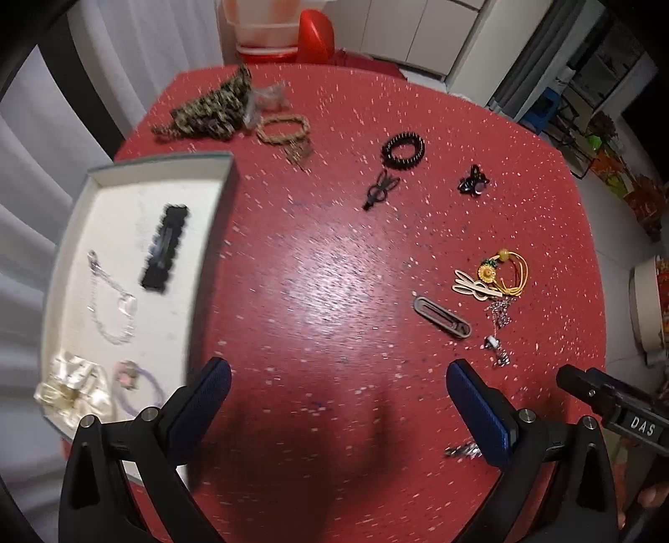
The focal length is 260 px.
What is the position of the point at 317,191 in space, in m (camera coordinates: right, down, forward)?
(-0.017, -0.087, 0.230)

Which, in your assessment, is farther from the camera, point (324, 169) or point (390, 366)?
point (324, 169)

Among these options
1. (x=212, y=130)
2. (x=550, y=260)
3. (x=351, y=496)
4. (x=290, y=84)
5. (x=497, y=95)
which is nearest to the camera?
(x=351, y=496)

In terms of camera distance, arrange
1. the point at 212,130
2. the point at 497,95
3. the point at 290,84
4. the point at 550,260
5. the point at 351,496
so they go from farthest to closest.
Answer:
the point at 497,95
the point at 290,84
the point at 550,260
the point at 212,130
the point at 351,496

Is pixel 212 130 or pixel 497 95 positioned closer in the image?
pixel 212 130

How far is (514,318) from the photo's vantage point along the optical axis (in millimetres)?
220

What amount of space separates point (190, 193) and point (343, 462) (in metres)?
0.277

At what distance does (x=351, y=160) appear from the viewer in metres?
0.244

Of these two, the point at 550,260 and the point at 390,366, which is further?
the point at 550,260

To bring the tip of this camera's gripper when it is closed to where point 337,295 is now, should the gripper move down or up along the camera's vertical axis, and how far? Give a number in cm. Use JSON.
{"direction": "up", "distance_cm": 2.8}

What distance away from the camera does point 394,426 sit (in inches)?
7.27

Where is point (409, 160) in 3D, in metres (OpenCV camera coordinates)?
(0.078, -0.133, 0.243)

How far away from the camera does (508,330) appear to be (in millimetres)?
216

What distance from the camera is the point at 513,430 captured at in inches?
2.24

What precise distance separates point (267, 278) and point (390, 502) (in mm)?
225

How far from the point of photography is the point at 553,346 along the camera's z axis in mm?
219

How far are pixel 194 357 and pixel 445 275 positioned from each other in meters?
0.220

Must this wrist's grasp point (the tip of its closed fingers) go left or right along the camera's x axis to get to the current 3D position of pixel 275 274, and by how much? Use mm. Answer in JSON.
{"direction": "left", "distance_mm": 48}

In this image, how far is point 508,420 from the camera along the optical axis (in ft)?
0.202

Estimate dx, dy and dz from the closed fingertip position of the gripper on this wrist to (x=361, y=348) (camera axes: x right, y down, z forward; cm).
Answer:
(2.0, 1.4, 6.8)

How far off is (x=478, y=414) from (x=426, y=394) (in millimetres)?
129

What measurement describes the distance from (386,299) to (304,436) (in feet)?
0.426

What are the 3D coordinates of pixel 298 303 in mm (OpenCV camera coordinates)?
(-29, 13, 202)

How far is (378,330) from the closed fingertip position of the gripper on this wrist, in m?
0.080

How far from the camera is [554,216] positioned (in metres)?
0.271

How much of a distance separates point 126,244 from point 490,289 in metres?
0.363

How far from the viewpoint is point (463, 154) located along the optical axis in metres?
0.270
